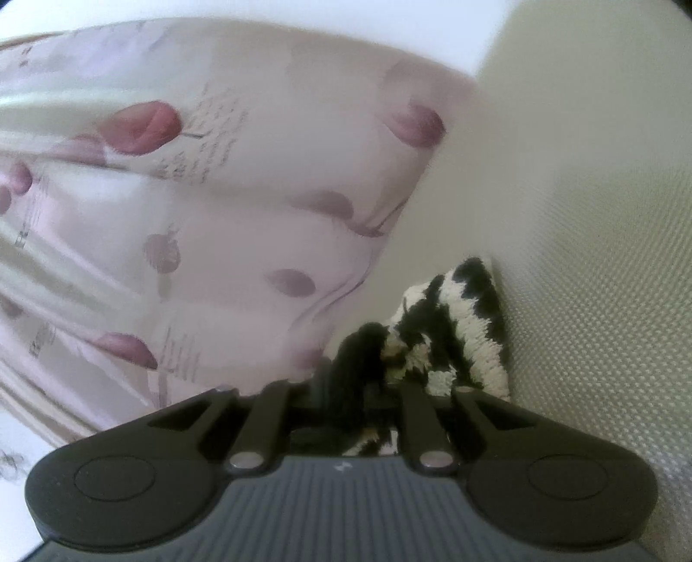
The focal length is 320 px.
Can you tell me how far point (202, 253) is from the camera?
0.471m

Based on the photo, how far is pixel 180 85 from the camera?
31.1cm

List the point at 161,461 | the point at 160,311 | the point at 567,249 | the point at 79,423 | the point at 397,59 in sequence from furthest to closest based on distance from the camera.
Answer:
the point at 79,423
the point at 160,311
the point at 397,59
the point at 567,249
the point at 161,461

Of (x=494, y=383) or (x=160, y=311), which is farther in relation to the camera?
(x=160, y=311)

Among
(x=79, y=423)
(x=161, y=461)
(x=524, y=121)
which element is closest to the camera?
(x=161, y=461)

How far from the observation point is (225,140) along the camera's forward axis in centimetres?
35.2

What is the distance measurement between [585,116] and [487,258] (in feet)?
0.382

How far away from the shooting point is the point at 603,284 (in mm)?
102

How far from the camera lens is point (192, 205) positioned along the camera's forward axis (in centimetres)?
42.3

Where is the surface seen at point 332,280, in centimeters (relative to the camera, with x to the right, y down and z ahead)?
(-1.5, -1.3, 50.1)

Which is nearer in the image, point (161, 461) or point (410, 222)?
point (161, 461)

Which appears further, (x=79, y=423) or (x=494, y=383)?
(x=79, y=423)

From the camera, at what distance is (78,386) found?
651 mm

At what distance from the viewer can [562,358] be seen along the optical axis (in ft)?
0.369

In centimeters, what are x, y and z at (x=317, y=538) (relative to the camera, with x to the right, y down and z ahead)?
(-0.4, 3.7, 3.7)

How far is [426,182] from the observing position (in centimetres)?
37.0

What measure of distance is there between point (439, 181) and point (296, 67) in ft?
0.714

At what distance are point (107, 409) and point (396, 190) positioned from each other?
2.970 ft

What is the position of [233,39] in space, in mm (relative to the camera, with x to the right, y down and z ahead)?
(-130, -299, 287)

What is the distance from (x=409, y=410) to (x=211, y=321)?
521 millimetres

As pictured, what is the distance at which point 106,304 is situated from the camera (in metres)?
0.490

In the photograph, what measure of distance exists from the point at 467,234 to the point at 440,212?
0.074m

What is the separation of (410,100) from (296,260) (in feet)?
0.914
